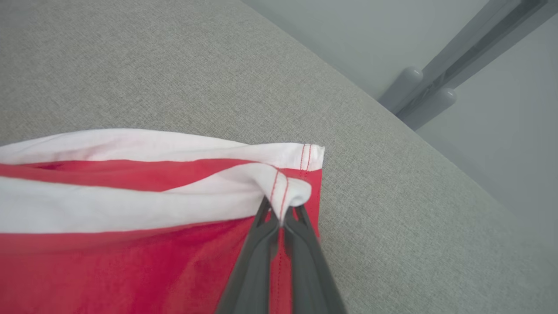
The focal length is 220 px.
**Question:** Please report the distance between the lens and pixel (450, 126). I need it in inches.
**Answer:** 17.5 inches, roughly.

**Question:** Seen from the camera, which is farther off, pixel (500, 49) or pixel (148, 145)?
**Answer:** pixel (500, 49)

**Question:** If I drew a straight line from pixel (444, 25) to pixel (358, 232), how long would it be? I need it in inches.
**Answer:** About 14.7 inches apart.

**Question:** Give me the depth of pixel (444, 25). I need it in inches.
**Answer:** Close to 12.7 inches.

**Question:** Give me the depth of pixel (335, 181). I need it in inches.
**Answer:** Looks like 6.9 inches.

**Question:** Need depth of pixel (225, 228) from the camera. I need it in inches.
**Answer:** Approximately 5.8 inches.

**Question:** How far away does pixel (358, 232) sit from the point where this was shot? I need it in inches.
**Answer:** 6.4 inches, roughly.

